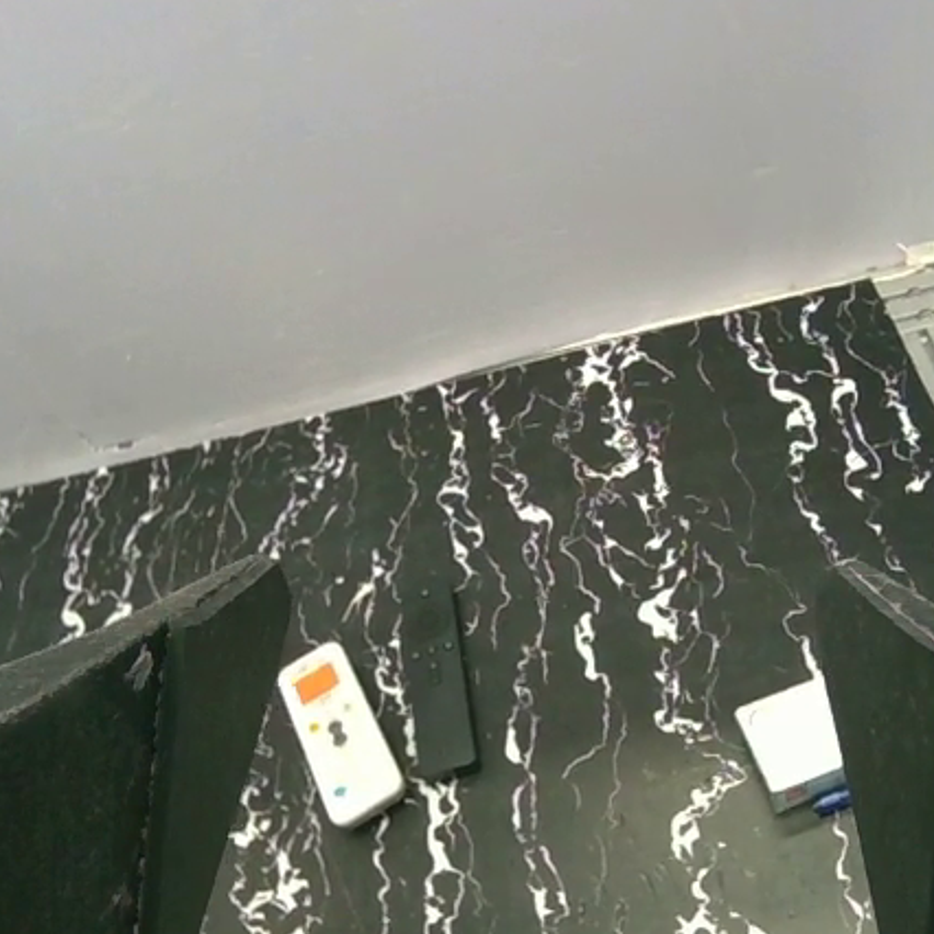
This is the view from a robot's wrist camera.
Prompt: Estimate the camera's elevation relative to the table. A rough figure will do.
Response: Approximately 559mm.

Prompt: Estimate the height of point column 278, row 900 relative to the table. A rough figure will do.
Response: Approximately 0mm.

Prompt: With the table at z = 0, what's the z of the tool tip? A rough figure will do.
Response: Approximately 439mm.

